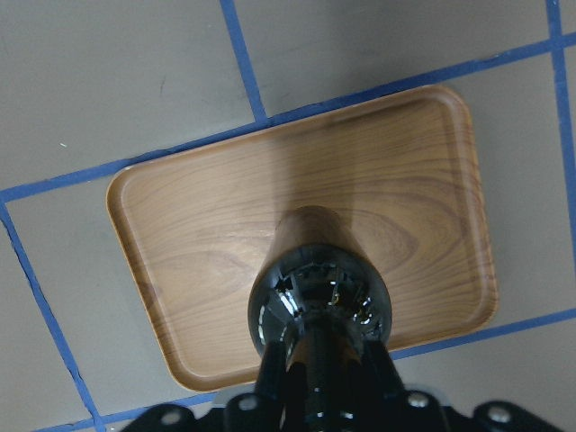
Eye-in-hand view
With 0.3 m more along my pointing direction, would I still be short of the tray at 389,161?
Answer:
No
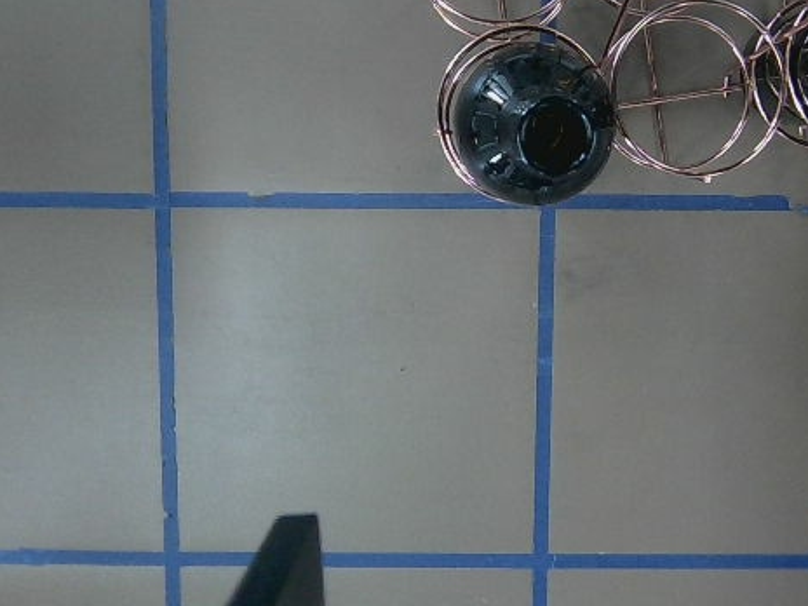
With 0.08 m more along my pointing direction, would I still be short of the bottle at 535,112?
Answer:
Yes
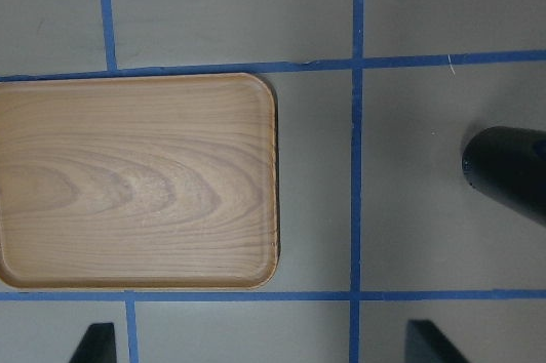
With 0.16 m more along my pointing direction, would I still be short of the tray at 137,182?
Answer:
Yes
